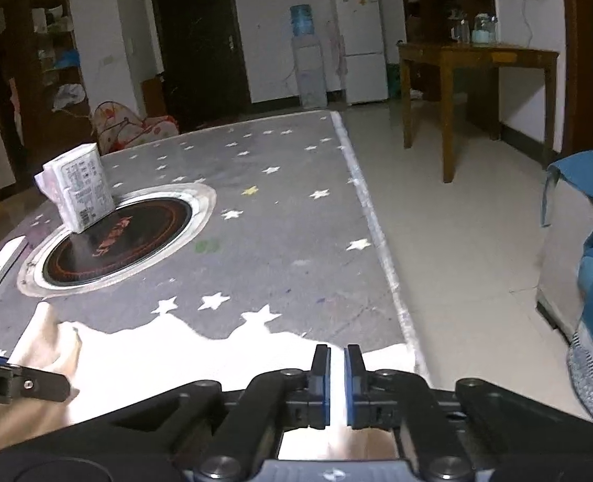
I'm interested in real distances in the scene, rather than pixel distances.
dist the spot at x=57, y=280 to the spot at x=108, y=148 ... 3869 mm.
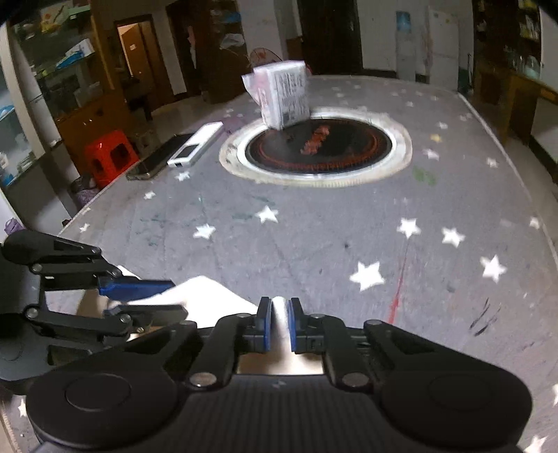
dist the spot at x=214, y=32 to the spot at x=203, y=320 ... 4005 mm.
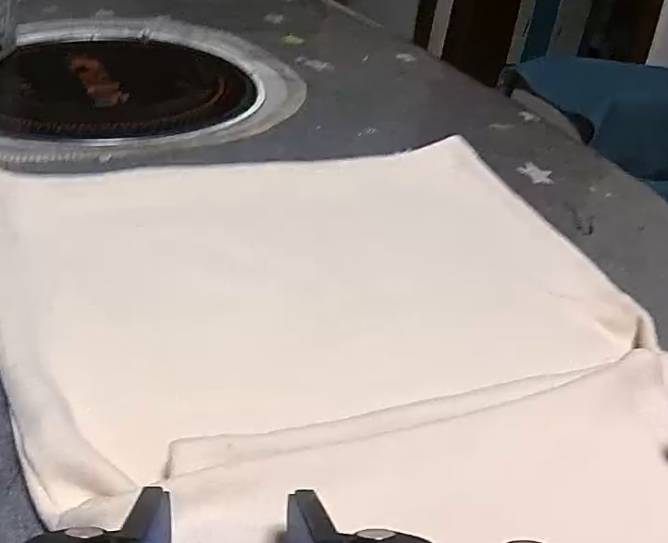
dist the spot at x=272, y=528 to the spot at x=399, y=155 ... 279 mm.
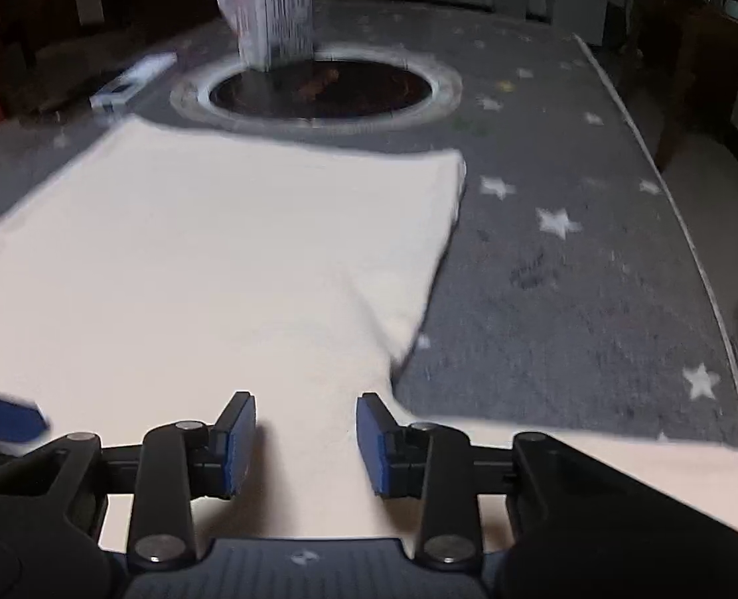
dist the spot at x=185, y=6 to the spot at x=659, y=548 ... 4232 mm.
